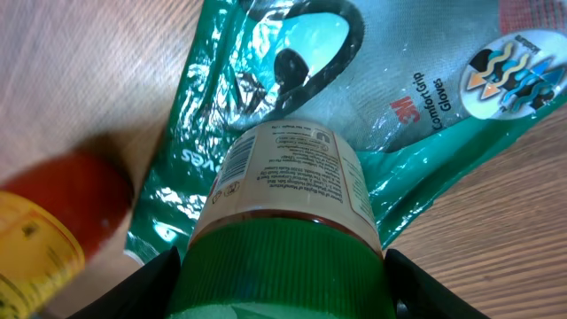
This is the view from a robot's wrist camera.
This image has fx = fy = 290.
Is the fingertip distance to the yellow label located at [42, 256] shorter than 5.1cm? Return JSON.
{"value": false}
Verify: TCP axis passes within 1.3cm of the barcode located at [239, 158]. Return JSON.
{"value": false}
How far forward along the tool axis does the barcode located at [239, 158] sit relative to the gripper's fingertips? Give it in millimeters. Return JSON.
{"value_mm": 21}
